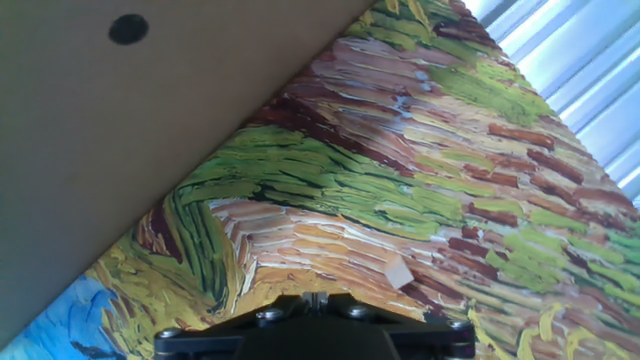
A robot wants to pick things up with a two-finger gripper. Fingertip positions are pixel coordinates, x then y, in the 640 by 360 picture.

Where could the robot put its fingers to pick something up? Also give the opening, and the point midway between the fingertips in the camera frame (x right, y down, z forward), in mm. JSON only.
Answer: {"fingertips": [[376, 281], [416, 257]], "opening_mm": 41, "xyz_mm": [65, 83, 400]}

